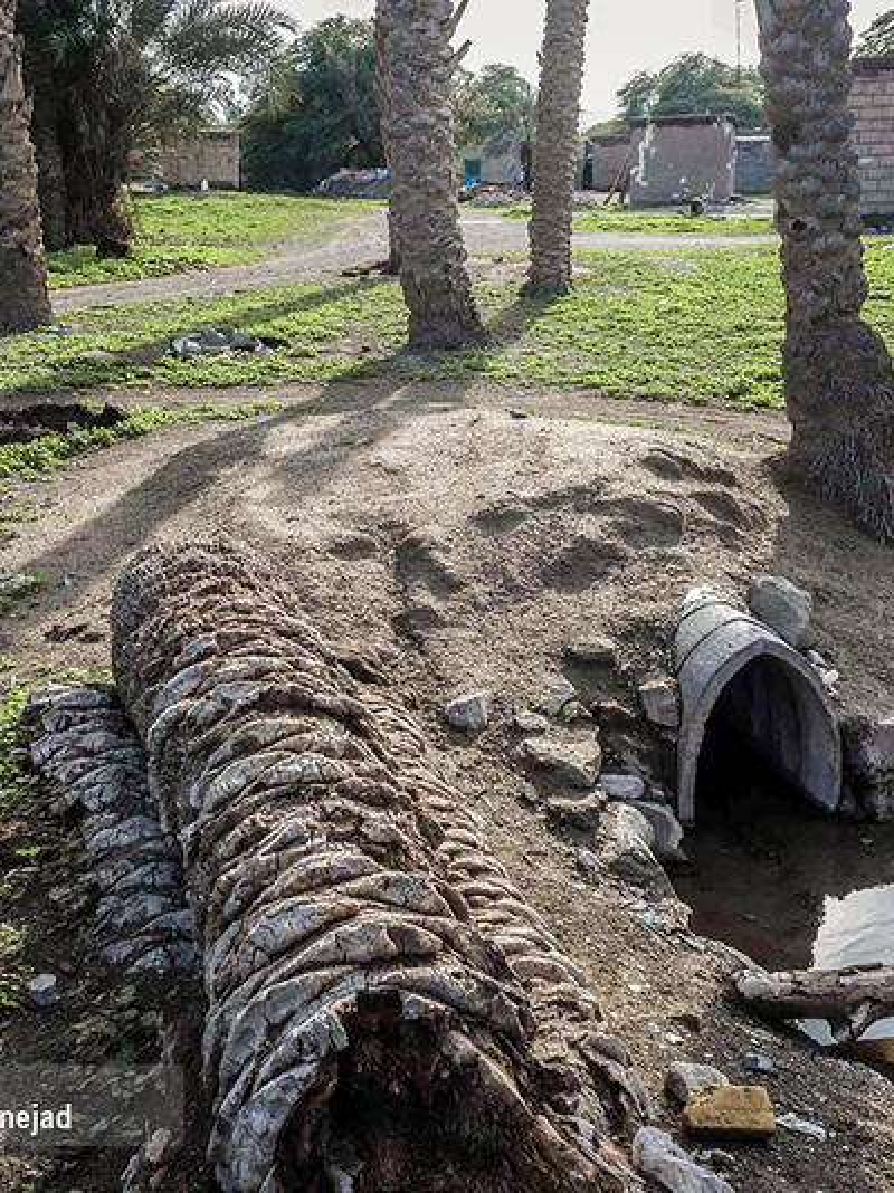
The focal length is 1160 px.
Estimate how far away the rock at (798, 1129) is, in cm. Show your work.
Endpoints: (777, 1117), (828, 1138)
Physical span: about 17.2 cm
Span in the image = sqrt((828 - 777)^2 + (1138 - 1117)^2) = 55 px
Distance from the camera = focal length * physical span / span in the image = 1160 * 17.2 / 55 = 362.8 cm
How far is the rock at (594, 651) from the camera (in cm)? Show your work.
Endpoints: (564, 648), (618, 654)
Physical span: about 29.1 cm
Span in the image = sqrt((618 - 564)^2 + (654 - 648)^2) = 54 px
Distance from the camera = focal length * physical span / span in the image = 1160 * 29.1 / 54 = 625.1 cm
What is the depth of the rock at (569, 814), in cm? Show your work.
Endpoints: (541, 808), (605, 803)
Physical span: about 28.9 cm
Span in the image = sqrt((605 - 541)^2 + (808 - 803)^2) = 64 px
Distance from the camera = focal length * physical span / span in the image = 1160 * 28.9 / 64 = 523.8 cm
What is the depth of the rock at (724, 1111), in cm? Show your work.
Endpoints: (682, 1111), (775, 1113)
Physical span: about 28.2 cm
Span in the image = sqrt((775 - 682)^2 + (1113 - 1111)^2) = 93 px
Distance from the camera = focal length * physical span / span in the image = 1160 * 28.2 / 93 = 351.7 cm
